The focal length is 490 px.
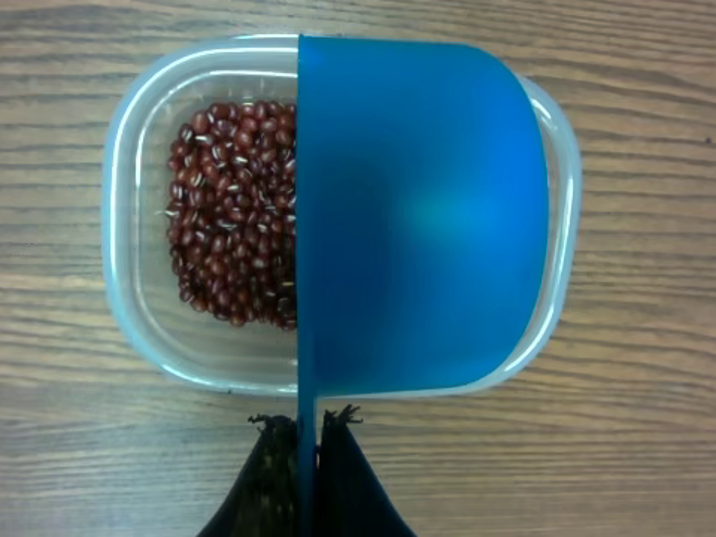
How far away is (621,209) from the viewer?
0.258m

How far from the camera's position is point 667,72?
0.817 ft

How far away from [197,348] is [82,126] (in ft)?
0.382

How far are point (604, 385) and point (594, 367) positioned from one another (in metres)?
0.013

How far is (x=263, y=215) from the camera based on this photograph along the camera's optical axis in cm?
18.4

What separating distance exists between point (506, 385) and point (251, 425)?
0.136 m

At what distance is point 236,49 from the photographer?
0.142 meters

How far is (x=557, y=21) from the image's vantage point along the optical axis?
234 mm

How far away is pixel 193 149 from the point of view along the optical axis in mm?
176

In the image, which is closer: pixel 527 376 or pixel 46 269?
pixel 46 269

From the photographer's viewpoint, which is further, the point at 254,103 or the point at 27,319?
the point at 27,319

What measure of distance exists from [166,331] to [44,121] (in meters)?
0.117

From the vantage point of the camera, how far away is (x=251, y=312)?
0.189 m

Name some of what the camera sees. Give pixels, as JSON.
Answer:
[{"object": "blue scoop", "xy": [421, 209]}]

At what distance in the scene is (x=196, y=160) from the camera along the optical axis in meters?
0.177

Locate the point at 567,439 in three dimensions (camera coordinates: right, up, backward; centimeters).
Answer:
(11.6, -9.5, -27.9)

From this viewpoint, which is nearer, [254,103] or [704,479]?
[254,103]

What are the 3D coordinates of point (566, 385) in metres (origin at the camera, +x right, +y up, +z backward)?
(0.112, -0.064, -0.272)
